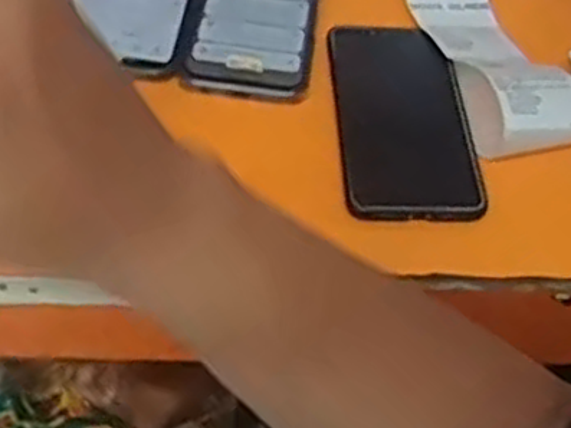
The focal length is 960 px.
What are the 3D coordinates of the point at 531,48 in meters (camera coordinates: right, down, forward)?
(0.183, -0.124, 0.705)

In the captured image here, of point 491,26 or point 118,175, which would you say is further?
point 491,26

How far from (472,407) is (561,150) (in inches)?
9.53

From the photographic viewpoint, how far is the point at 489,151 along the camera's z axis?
55.0 cm

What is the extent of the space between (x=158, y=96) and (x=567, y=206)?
25.7 cm

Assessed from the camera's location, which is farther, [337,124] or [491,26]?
[491,26]

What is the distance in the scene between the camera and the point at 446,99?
1.938ft

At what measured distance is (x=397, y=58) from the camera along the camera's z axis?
2.025 ft

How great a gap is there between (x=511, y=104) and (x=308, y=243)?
25.7 cm

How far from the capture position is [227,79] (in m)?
0.588

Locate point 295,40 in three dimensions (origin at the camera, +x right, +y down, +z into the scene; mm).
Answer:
(6, -111, 611)

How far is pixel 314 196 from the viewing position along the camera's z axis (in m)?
0.586

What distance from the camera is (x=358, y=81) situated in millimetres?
597

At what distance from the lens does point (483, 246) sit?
1.923 ft

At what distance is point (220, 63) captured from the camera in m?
0.591

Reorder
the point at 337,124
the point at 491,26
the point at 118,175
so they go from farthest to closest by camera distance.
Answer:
the point at 491,26 > the point at 337,124 > the point at 118,175

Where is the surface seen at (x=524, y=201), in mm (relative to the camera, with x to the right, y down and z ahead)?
(146, -8, 585)

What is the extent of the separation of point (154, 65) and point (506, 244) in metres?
0.243

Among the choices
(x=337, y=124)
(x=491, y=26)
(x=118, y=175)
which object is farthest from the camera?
(x=491, y=26)

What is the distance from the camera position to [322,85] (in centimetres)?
59.1

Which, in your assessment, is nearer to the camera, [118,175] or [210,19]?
[118,175]

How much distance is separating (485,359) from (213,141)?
0.251m

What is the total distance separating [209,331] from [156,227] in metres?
0.046
